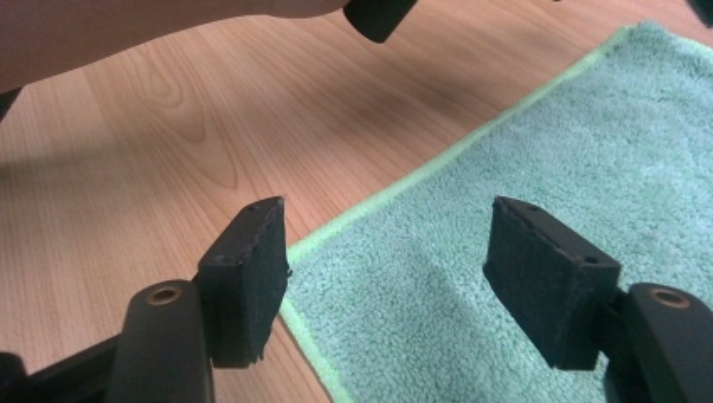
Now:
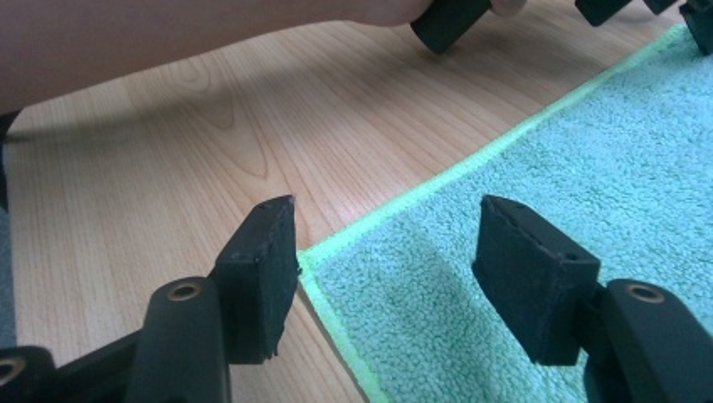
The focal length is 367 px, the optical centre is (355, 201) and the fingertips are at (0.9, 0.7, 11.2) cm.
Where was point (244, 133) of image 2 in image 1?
[215, 146]
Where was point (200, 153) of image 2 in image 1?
[172, 167]
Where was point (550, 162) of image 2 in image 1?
[501, 165]
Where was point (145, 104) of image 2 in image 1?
[117, 119]
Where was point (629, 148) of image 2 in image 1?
[574, 150]
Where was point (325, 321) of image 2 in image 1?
[290, 324]
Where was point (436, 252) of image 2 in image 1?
[394, 254]
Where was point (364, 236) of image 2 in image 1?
[326, 242]
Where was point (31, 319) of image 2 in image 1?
[6, 335]
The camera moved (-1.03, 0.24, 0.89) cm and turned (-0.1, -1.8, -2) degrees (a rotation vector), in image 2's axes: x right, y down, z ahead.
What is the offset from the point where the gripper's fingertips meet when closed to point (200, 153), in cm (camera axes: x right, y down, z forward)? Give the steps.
Match in image 1: (172, 167)
Lens distortion: small
Without the rotation = (172, 167) rotated by (0.1, 1.8, 2) degrees = (187, 161)
Parallax in x = 187 - 200 = -13 px
Pixels from centre = 187 - 355 = -168 px
Depth = (focal length × move right - pixels from centre × move ahead) / parallax = (367 × (-1.03) - (-168) × 0.89) / (-13) = (-378.01 - (-149.52)) / (-13) = -228.49 / (-13) = 17.6 cm
Right of the camera = (x - centre x) × depth / focal length = (200 - 355) × 17.6 / 367 = -7.4 cm
Down from the camera = (y - centre y) × depth / focal length = (153 - 201) × 17.6 / 367 = -2.3 cm
Offset = (right, down, depth) - fingertips = (-7.4, -2.3, 17.6) - (0.9, 0.7, 11.2) = (-8.3, -3.0, 6.4) cm
Between the fingers? no
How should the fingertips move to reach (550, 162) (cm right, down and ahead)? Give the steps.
Match in image 1: (501, 165)
Lens distortion: small
Without the rotation = (501, 165) rotated by (0.1, 1.8, 2) degrees = (516, 169)
Parallax in x = 516 - 550 = -34 px
Pixels from centre = 516 - 355 = 161 px
Depth = (focal length × move right - pixels from centre × move ahead) / parallax = (367 × (-1.03) - 161 × 0.89) / (-34) = (-378.01 - 143.29) / (-34) = -521.3 / (-34) = 15.3 cm
Right of the camera = (x - centre x) × depth / focal length = (550 - 355) × 15.3 / 367 = 8.1 cm
Down from the camera = (y - centre y) × depth / focal length = (162 - 201) × 15.3 / 367 = -1.6 cm
Offset = (right, down, depth) - fingertips = (8.1, -1.6, 15.3) - (0.9, 0.7, 11.2) = (7.2, -2.3, 4.1) cm
Between the fingers? no
